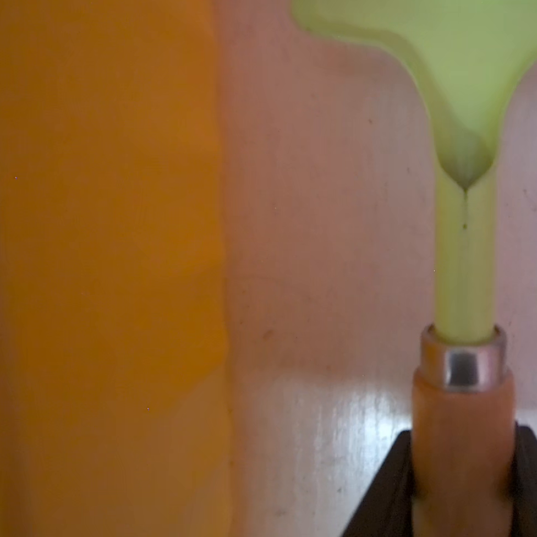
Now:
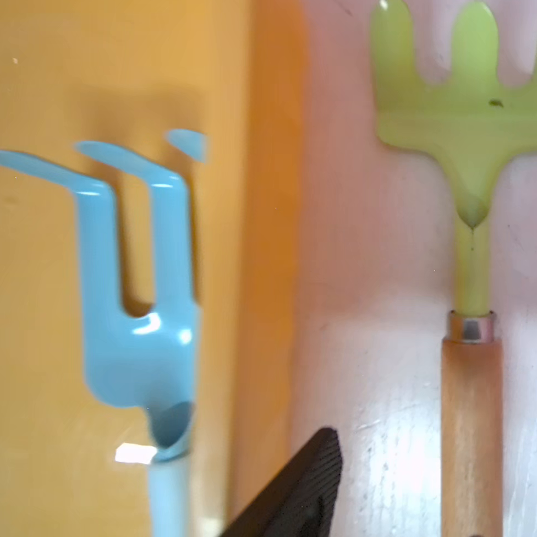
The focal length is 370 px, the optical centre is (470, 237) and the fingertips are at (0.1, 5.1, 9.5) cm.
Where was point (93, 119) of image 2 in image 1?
out of view
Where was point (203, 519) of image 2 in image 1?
out of view
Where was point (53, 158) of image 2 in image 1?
out of view
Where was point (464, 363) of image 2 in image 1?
[448, 427]
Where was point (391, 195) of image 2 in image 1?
[353, 146]
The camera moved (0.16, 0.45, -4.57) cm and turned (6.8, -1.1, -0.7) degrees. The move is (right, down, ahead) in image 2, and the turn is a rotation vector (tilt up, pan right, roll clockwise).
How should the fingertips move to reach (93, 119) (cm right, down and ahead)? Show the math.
In image 1: out of view, so can't triangulate
Depth by eye ~ 13.9 cm
Right of the camera ~ -14.2 cm
Down from the camera ~ -4.1 cm
Offset = (right, down, depth) - fingertips = (-14.2, -4.1, 13.9) - (0.1, 5.1, 9.5) = (-14.3, -9.2, 4.4) cm
Between the fingers? no
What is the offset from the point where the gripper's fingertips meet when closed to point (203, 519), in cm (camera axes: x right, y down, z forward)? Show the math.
In image 1: out of view, so can't triangulate
Depth by eye ~ 8.0 cm
Right of the camera ~ -5.7 cm
Down from the camera ~ 5.7 cm
Offset = (right, down, depth) - fingertips = (-5.7, 5.7, 8.0) - (0.1, 5.1, 9.5) = (-5.8, 0.6, -1.5) cm
Between the fingers? no
